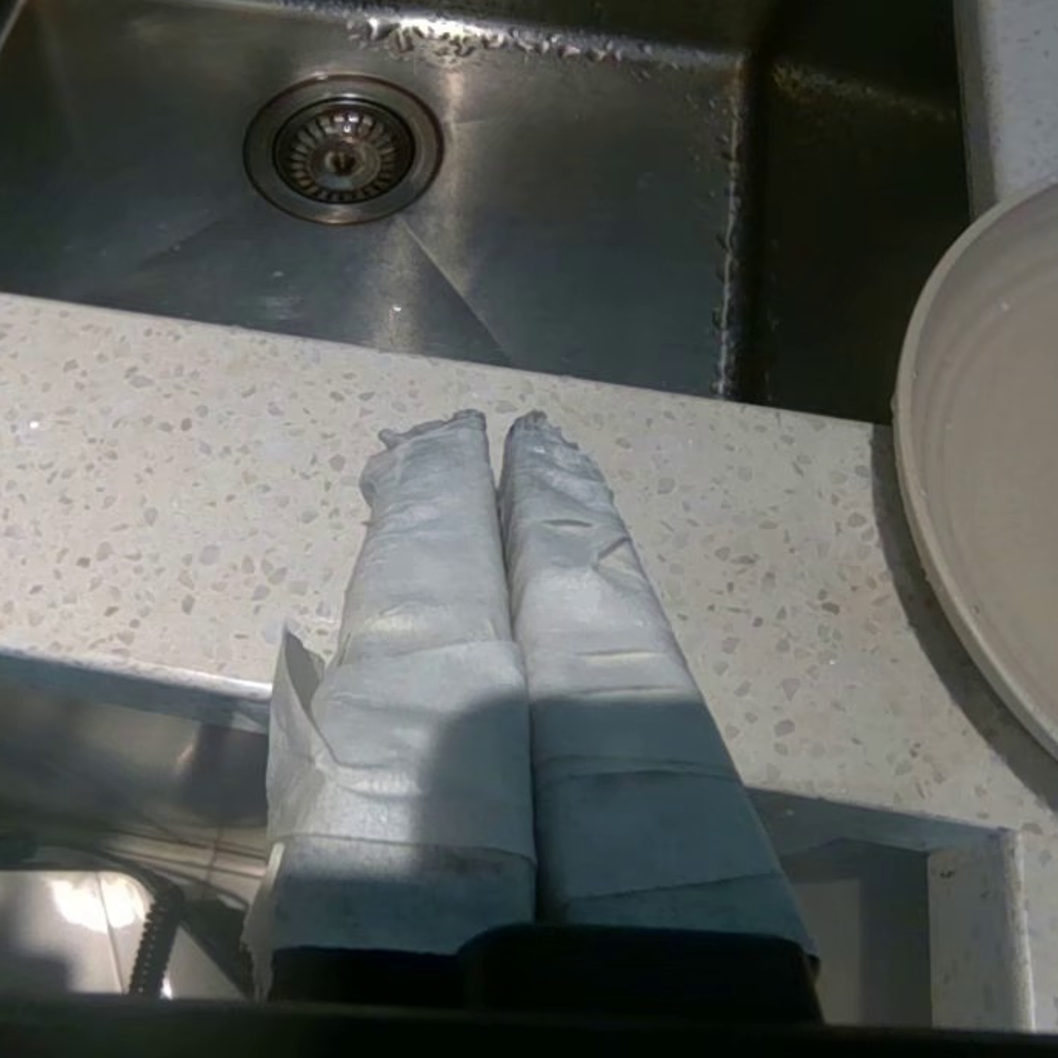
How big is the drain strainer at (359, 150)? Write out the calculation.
Actual size ≈ 11.7 cm
Opposite edges: (245, 150), (439, 150)
Apparent size = 439 − 245 = 194 px
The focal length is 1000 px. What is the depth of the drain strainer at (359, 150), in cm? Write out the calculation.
Distance = focal length × actual size ÷ apparent size = 1000 × 11.7 ÷ 194 = 60.3 cm
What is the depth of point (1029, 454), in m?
0.247
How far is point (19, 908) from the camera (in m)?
0.799
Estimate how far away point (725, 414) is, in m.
0.263
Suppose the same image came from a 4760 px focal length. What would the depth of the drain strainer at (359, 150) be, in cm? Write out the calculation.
Distance = focal length × actual size ÷ apparent size = 4760 × 11.7 ÷ 194 = 287.1 cm
